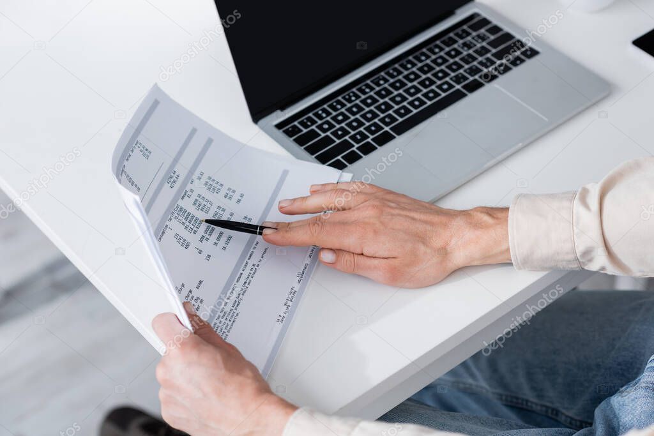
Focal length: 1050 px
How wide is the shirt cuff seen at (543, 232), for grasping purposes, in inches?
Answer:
3 inches, roughly.
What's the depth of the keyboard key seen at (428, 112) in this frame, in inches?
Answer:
Roughly 44 inches from the viewpoint.
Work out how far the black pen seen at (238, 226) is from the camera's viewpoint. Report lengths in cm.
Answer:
I'd say 98 centimeters.
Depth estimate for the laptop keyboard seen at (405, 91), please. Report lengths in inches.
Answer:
Estimated at 44 inches.
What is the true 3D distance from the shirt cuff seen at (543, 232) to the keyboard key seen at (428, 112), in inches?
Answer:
Approximately 8 inches.
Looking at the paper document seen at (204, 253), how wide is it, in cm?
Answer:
18 centimeters, roughly.
